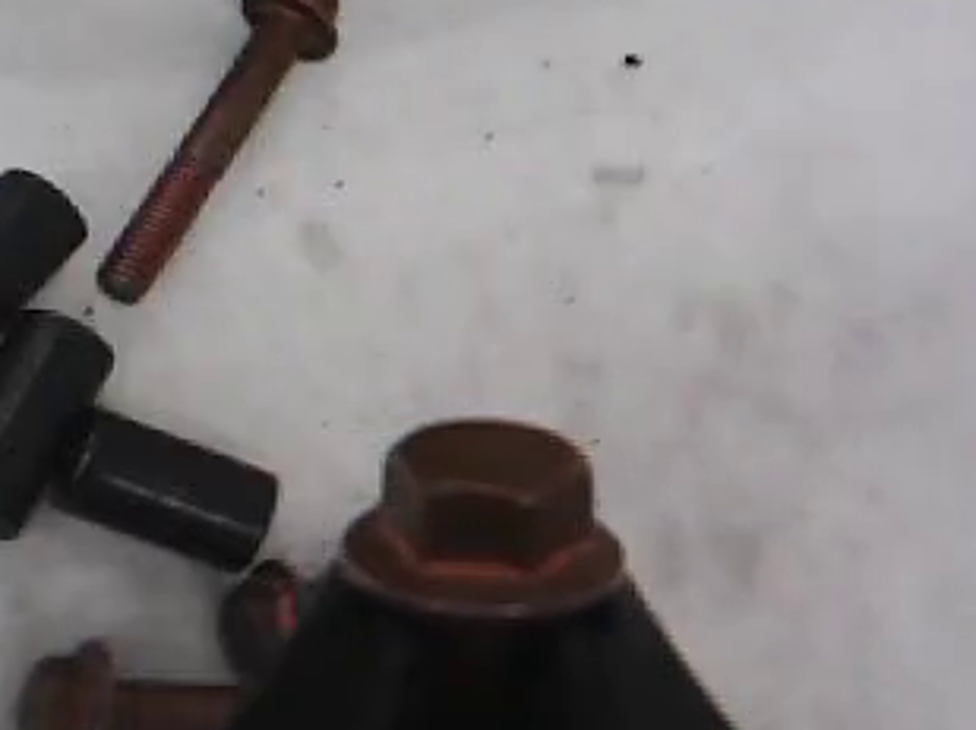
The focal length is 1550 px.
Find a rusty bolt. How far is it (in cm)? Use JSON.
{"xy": [481, 529], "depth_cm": 10.5}
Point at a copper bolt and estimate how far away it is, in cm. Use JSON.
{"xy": [292, 7], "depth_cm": 28.2}
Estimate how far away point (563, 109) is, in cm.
31.8
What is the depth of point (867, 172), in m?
0.350
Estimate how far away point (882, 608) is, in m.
0.318
